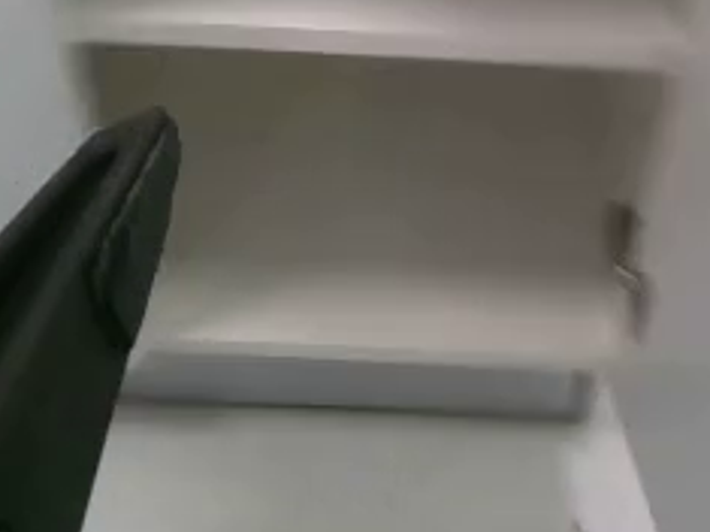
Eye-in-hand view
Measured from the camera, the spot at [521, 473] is 0.822 m away.
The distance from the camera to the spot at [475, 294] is 0.781 m.
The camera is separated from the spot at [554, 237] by 0.810 m.
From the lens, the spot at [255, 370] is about 0.856 m away.
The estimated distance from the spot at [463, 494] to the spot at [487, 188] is 0.254 m.
